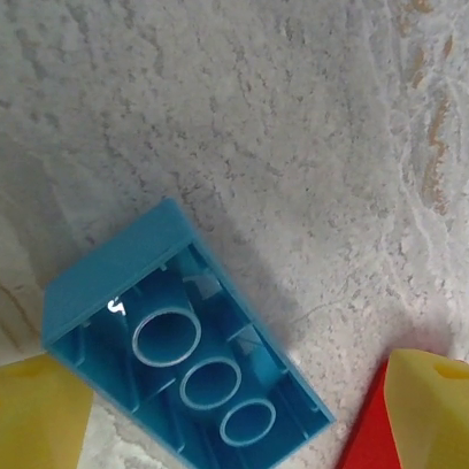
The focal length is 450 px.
Operator: A robot ignoring depth compares the image sizes of the light blue lego at (192, 364) and the red lego at (364, 460). Would it underestimate or overestimate the true size of the red lego at (364, 460) relative to the light blue lego at (192, 364)?
1. underestimate
2. overestimate
Robot: 1
Operator: Seen by the camera, which item is not farther left, the light blue lego at (192, 364) or the red lego at (364, 460)?
1. the light blue lego
2. the red lego
Robot: 2
Operator: With a gradient filter shading the upper part of the frame, which of the red lego at (364, 460) or the light blue lego at (192, 364) receives heavier shading?
1. the light blue lego
2. the red lego
Robot: 1
Operator: Which side of centre, left or right, is the only one the red lego at (364, 460) is present in?
1. right
2. left
Robot: 1
